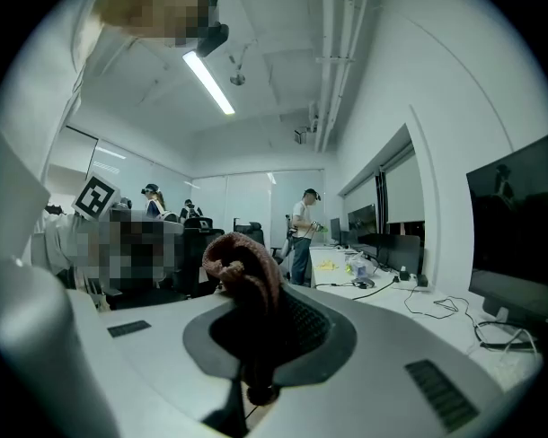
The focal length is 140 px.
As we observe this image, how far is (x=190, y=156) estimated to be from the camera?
3325 millimetres

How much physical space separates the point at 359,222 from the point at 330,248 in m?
0.862

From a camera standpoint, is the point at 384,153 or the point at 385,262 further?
the point at 384,153

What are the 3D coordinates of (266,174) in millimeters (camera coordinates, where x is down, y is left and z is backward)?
(-1037, 180, -3068)

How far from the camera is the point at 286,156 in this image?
2.976 meters

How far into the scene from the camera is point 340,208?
2662 mm

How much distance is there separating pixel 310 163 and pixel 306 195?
1128 millimetres

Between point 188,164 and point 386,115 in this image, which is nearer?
point 386,115

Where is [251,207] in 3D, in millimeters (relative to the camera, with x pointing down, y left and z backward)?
(-257, 506, -3078)

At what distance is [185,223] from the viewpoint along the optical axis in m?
1.128

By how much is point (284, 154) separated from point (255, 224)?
175.9cm

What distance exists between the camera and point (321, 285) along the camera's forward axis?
640 mm

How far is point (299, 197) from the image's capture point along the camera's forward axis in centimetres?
290.6

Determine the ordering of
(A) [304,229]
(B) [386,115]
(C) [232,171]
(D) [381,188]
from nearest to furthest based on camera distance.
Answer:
1. (B) [386,115]
2. (D) [381,188]
3. (A) [304,229]
4. (C) [232,171]

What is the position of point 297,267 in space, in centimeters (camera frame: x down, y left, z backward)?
(76.9, -37.2, -204.4)

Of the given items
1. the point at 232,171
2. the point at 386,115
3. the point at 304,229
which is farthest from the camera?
the point at 232,171

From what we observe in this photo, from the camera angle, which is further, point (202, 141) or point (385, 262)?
point (202, 141)

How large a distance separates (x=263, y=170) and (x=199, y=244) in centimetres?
235.9

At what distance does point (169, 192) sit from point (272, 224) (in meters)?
2.602

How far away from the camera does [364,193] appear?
1.725 meters

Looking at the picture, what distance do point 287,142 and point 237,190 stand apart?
1.689m

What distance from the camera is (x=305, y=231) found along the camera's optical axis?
2.063 metres

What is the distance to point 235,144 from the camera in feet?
10.490
